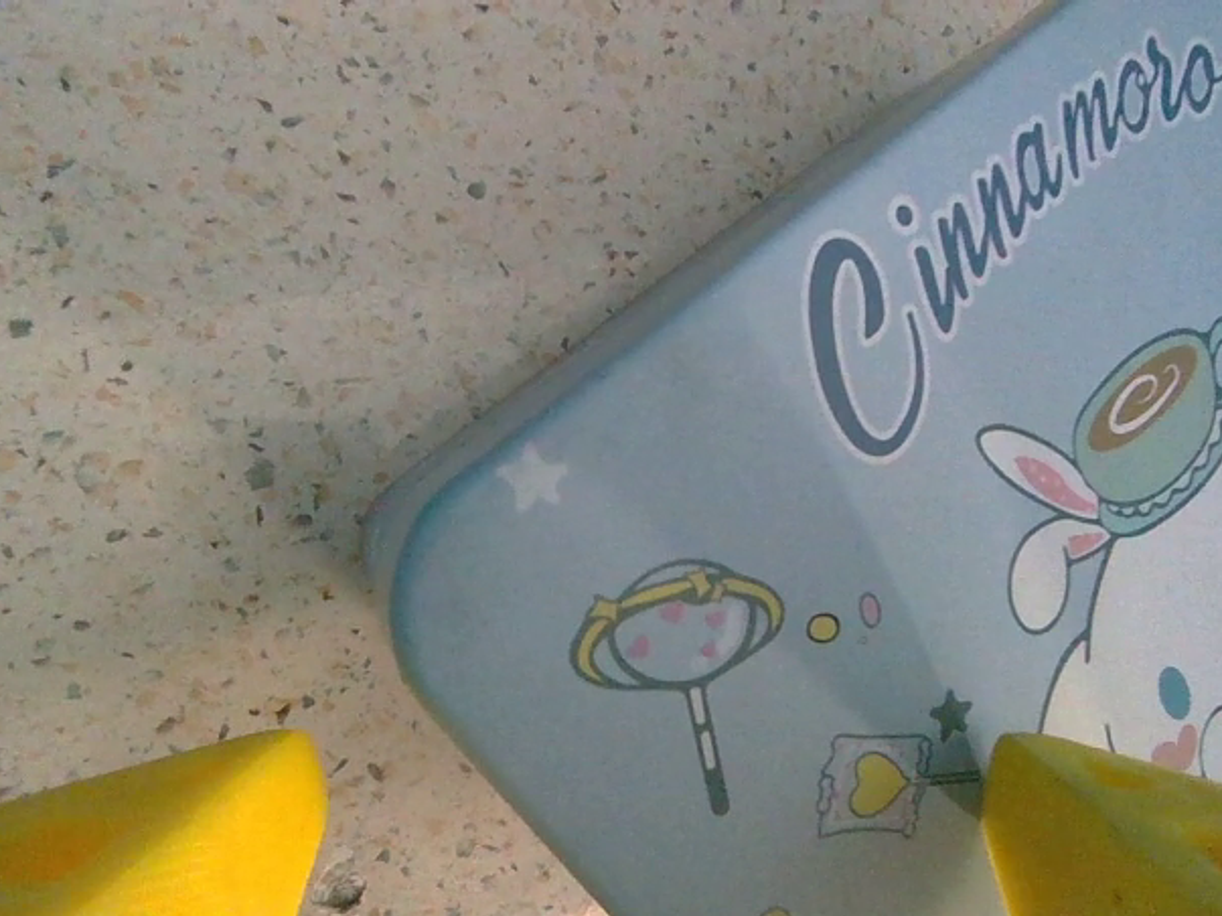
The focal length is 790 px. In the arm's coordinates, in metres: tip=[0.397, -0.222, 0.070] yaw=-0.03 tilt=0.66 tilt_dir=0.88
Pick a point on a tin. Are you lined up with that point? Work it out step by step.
Tin: at (839, 525)
Going straight down, the gripper lands at: (648, 775)
Offset right in the picture ≈ 0.014 m
Offset up in the picture ≈ 0.029 m
Picture right, in the arm's axes = (cos(yaw), sin(yaw)) = (cos(-0.03), sin(-0.03)) = (1.000, -0.030)
Picture up, in the arm's axes = (-sin(yaw), cos(yaw)) = (0.030, 1.000)
Move = offset right × picture right + offset up × picture up = 0.014 × (1.000, -0.030) + 0.029 × (0.030, 1.000) = (0.015, 0.029) m
Target = tip + move = (0.397, -0.222) + (0.015, 0.029) = (0.412, -0.193) m
Length of the move = √(0.015² + 0.029²) = 0.033 m
Lined up (within 0.02 m)? 0.033 ≥ 0.02, so no
